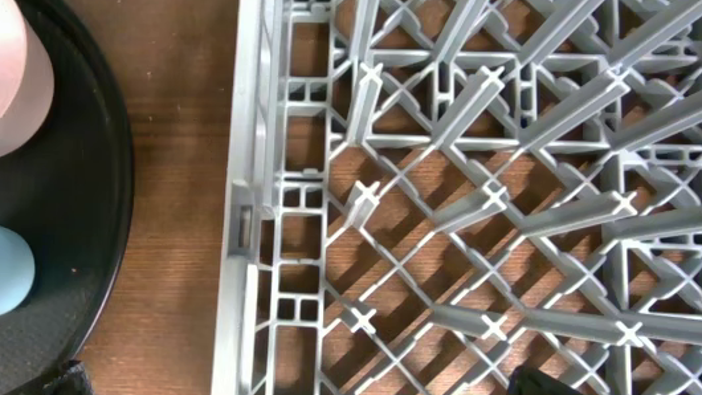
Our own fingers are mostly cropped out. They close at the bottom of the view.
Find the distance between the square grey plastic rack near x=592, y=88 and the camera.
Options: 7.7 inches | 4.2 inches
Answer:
7.7 inches
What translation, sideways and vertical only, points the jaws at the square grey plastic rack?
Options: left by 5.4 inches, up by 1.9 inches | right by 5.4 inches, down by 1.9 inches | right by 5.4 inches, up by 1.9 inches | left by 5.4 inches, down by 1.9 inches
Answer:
right by 5.4 inches, up by 1.9 inches
